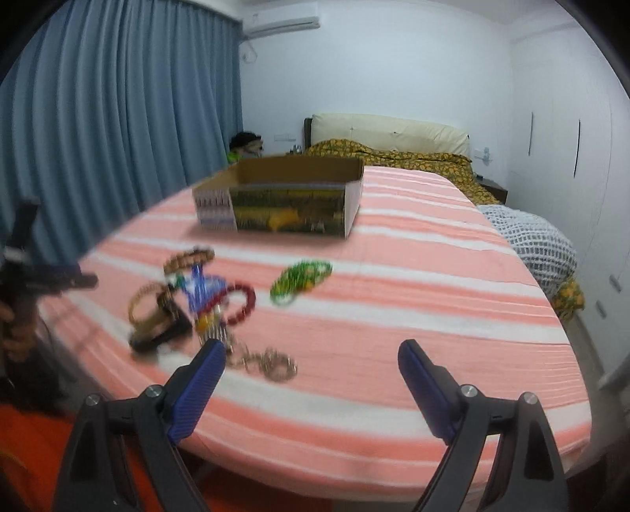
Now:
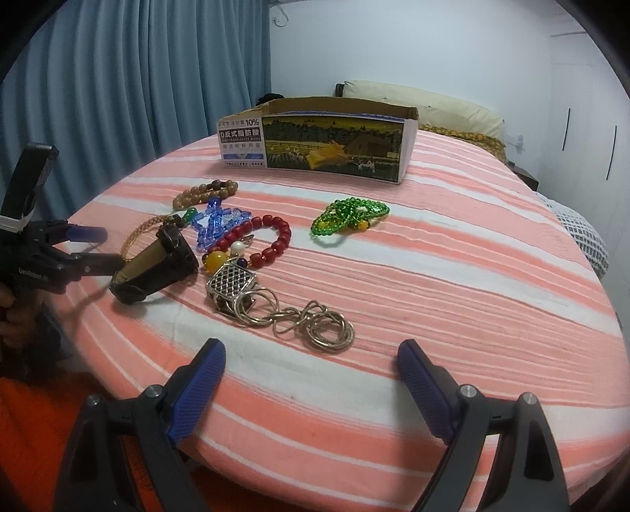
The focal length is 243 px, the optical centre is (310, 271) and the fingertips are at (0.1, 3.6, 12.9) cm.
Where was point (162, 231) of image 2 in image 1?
[160, 297]
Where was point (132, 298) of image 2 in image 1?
[145, 348]
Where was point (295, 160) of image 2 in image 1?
[259, 224]
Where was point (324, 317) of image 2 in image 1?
[277, 358]
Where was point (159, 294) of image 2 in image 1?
[167, 348]
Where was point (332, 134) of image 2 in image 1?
[288, 201]
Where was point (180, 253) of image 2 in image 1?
[177, 315]
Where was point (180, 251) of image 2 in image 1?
[177, 313]
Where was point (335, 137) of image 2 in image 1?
[291, 203]
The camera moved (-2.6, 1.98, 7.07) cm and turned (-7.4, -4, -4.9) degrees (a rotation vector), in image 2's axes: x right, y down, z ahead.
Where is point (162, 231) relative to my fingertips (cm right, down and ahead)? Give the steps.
Same point in image 1: (160, 297)
Lens distortion: too large to triangulate
Depth by eye ≈ 14.6 cm
Right of the camera ≈ -10.4 cm
Down from the camera ≈ -2.8 cm
Offset = (right, down, depth) - fingertips = (-10.4, -2.8, 14.6) - (0.1, 3.6, 12.9) = (-10.5, -6.4, 1.7) cm
Would closing now pinch that exact spot? no
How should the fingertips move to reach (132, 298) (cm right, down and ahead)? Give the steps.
Same point in image 1: (145, 348)
Lens distortion: too large to triangulate
Depth by eye ≈ 13.2 cm
Right of the camera ≈ -12.1 cm
Down from the camera ≈ 1.8 cm
Offset = (right, down, depth) - fingertips = (-12.1, 1.8, 13.2) - (0.1, 3.6, 12.9) = (-12.2, -1.8, 0.3) cm
Would closing now pinch that exact spot? no
